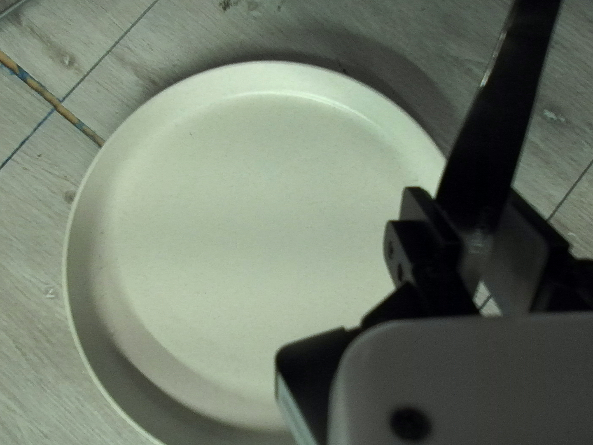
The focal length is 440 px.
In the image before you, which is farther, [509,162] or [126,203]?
[126,203]

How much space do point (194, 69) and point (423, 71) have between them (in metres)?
0.161

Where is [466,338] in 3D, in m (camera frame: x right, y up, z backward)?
(0.030, -0.021, -0.081)

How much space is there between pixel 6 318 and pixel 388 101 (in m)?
0.285

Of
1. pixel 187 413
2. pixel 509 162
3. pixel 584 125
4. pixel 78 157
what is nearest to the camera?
pixel 509 162

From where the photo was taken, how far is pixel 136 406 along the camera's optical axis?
0.261m

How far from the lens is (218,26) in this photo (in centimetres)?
31.0

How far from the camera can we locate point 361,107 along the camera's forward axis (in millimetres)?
296

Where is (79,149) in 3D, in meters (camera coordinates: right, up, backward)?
(-0.148, 0.050, -0.295)

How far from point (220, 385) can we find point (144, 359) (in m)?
0.051

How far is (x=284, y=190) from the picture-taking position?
0.297m

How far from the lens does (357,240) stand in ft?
0.969

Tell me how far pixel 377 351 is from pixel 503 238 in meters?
0.091

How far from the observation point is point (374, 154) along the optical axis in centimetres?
30.2

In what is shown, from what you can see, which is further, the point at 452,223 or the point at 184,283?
the point at 184,283

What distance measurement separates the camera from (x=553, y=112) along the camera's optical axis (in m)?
0.315

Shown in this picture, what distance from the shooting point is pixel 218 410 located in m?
0.276

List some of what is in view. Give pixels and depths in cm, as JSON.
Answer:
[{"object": "utensil", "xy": [497, 123], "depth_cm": 13.2}]
